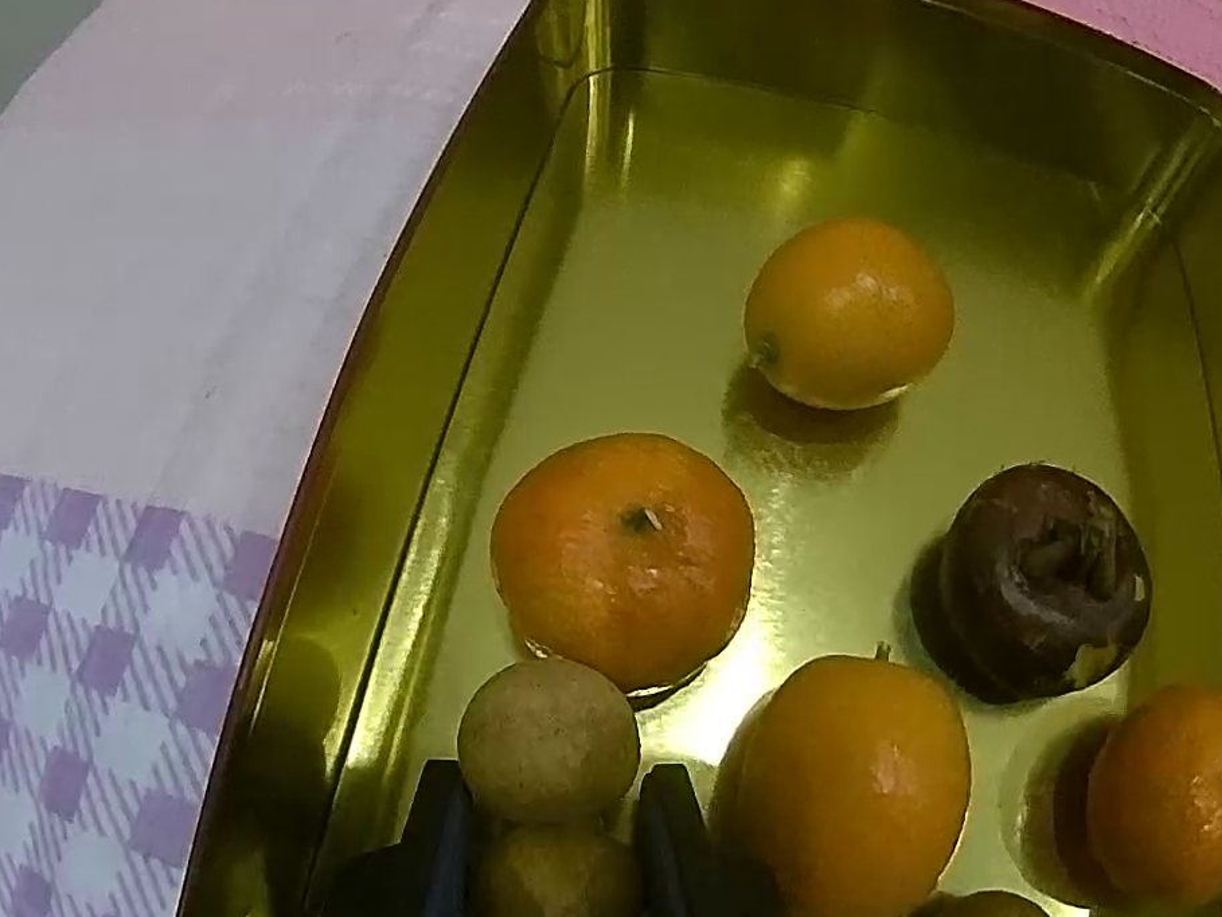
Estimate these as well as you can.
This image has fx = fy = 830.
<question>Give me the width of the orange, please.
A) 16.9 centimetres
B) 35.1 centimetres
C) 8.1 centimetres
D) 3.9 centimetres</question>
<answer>D) 3.9 centimetres</answer>
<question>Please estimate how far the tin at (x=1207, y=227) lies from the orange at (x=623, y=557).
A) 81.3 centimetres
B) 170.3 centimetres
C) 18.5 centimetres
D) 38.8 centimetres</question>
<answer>C) 18.5 centimetres</answer>
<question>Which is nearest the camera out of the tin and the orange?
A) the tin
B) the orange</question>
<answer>B) the orange</answer>
